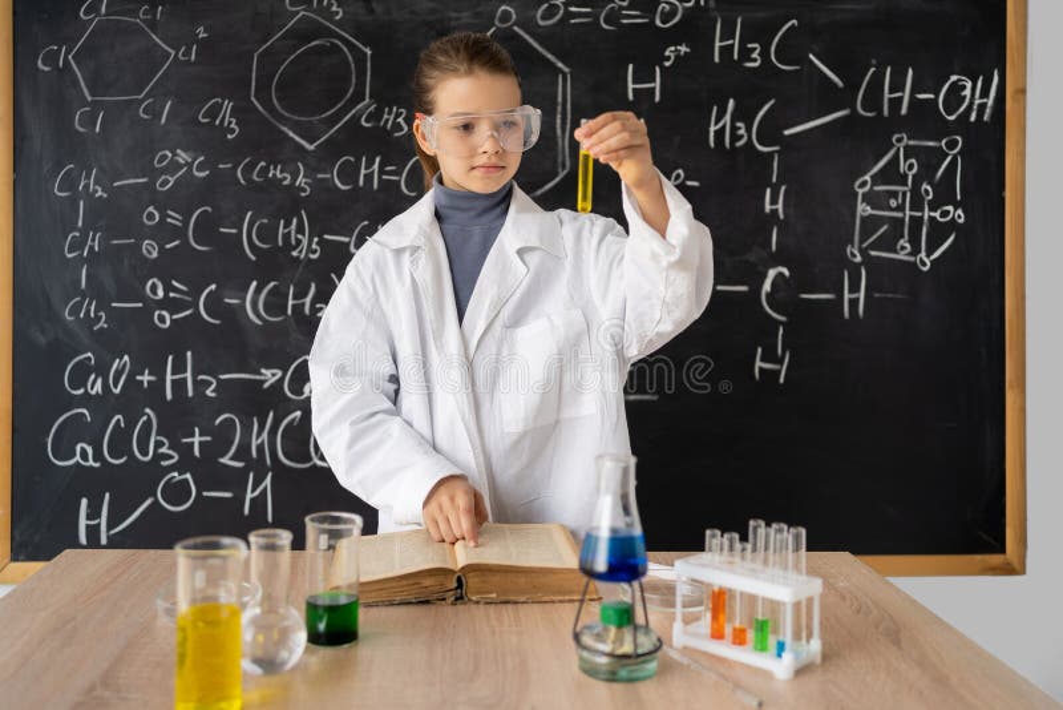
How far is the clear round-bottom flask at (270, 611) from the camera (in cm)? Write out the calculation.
Endpoints: (274, 528), (273, 676)
Physical span ≈ 16.3 cm
Span in pixels = sqrt((274 - 273)^2 + (676 - 528)^2) = 148 px
Focal length ≈ 920 px
Distance from the camera = focal length * physical span / span in pixels = 920 * 16.3 / 148 = 101.3 cm
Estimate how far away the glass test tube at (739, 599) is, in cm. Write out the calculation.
Endpoints: (743, 543), (740, 646)
Physical span ≈ 12.3 cm
Span in pixels = sqrt((743 - 740)^2 + (646 - 543)^2) = 103 px
Distance from the camera = focal length * physical span / span in pixels = 920 * 12.3 / 103 = 109.9 cm
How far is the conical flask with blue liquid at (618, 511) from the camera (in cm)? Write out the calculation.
Endpoints: (614, 454), (613, 583)
Physical span ≈ 14.0 cm
Span in pixels = sqrt((614 - 613)^2 + (583 - 454)^2) = 129 px
Distance from the camera = focal length * physical span / span in pixels = 920 * 14.0 / 129 = 99.8 cm
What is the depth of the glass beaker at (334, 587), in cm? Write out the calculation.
Endpoints: (333, 511), (333, 646)
Physical span ≈ 16.1 cm
Span in pixels = 646 - 511 = 135 px
Distance from the camera = focal length * physical span / span in pixels = 920 * 16.1 / 135 = 109.7 cm
